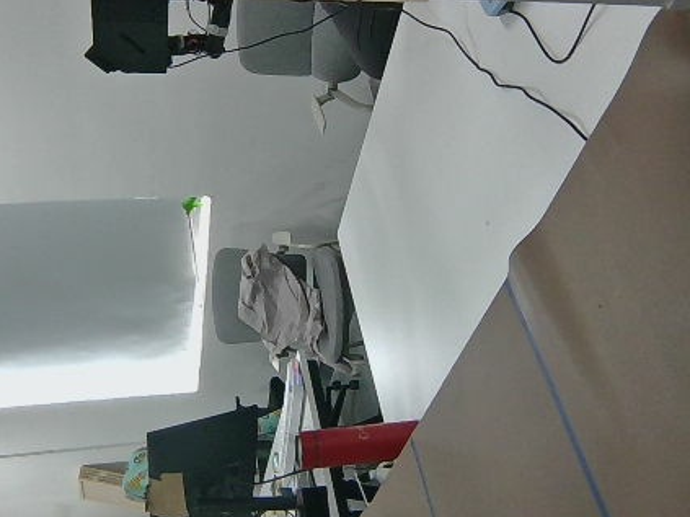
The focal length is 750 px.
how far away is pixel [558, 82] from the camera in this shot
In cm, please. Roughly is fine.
The estimated depth of pixel [558, 82] from the camera is 90 centimeters.
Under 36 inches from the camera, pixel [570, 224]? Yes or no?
Yes.
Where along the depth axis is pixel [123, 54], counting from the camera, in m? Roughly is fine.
The range from the camera to pixel [123, 54] is 1.20 meters.
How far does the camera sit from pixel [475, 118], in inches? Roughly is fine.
Measured from the camera, pixel [475, 118] is 44 inches away.
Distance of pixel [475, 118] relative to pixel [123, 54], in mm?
Pixel [123, 54] and pixel [475, 118] sit about 577 millimeters from each other.
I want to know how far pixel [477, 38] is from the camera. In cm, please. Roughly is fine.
The range from the camera to pixel [477, 38] is 109 centimeters.
